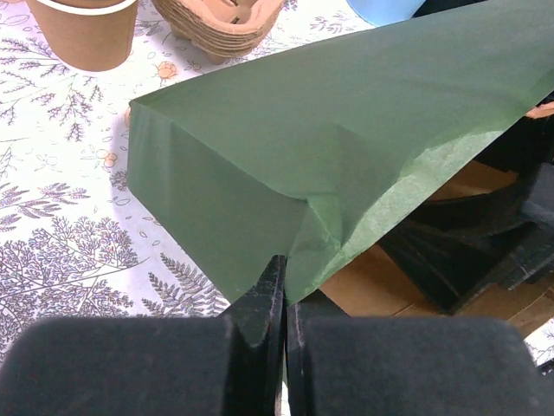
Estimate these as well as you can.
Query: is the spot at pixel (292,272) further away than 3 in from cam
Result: Yes
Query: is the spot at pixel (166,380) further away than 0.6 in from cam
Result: Yes
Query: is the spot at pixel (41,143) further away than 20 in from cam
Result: No
